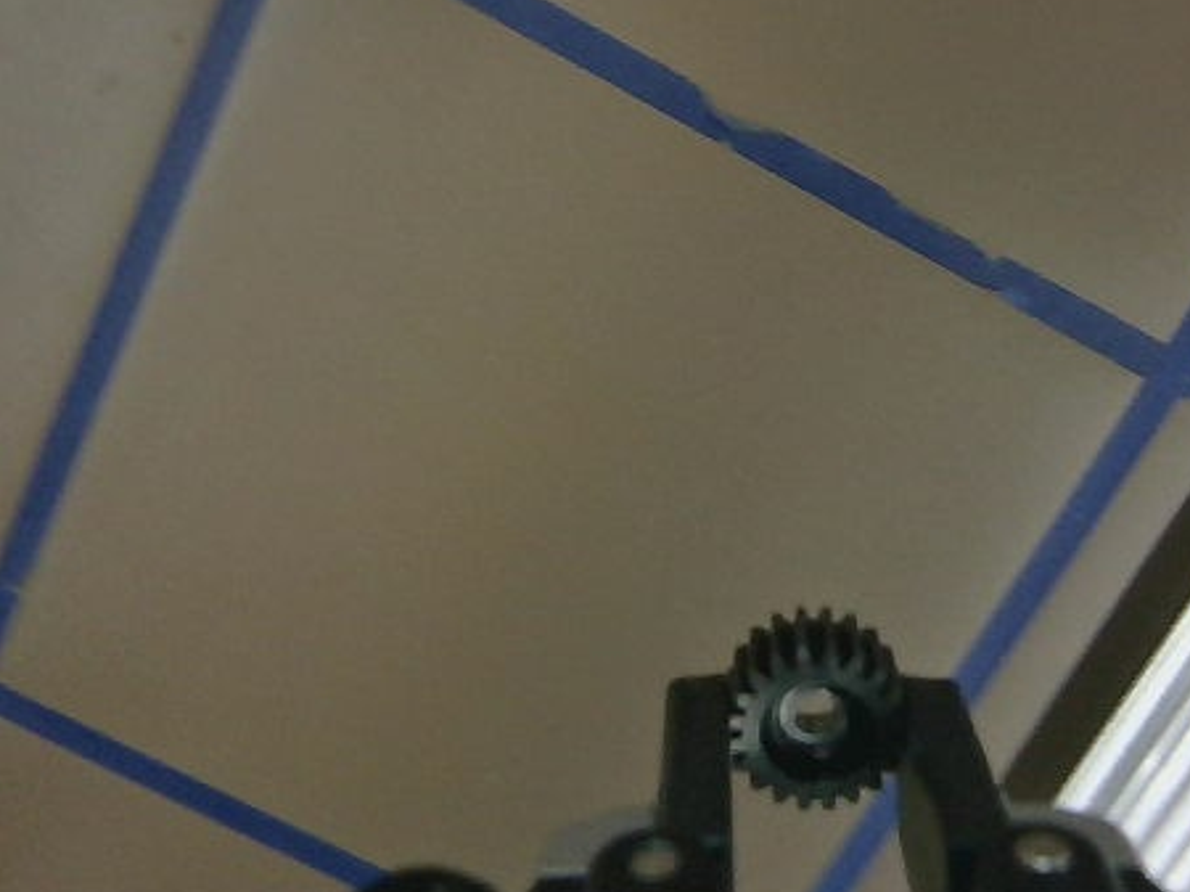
the small black bearing gear at x=813, y=681 width: 0.020 metres
viewer distance to the small black bearing gear at x=813, y=681: 0.145 metres
